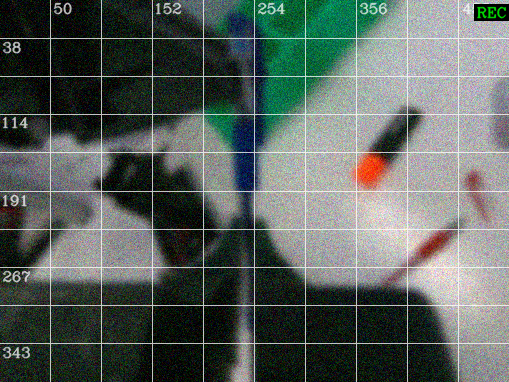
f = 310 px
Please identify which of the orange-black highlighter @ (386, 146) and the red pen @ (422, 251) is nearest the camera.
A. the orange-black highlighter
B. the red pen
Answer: B
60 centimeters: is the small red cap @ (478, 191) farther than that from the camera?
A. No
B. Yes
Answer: A
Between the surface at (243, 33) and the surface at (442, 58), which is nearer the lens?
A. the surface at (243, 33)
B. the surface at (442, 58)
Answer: A
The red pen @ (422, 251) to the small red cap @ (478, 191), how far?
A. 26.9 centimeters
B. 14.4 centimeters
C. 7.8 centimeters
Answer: C
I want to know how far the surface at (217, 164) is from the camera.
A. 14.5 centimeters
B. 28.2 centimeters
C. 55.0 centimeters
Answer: C
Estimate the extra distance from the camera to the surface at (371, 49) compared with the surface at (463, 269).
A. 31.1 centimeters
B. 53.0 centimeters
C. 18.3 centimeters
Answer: C
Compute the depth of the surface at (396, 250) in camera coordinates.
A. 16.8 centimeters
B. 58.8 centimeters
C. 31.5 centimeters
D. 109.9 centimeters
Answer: C
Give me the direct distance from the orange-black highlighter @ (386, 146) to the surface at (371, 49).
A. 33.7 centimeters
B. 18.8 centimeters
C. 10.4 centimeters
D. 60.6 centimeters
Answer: B
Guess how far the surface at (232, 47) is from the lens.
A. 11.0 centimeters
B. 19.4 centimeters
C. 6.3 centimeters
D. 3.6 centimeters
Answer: A
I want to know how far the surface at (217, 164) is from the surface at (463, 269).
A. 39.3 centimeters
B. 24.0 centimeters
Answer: A
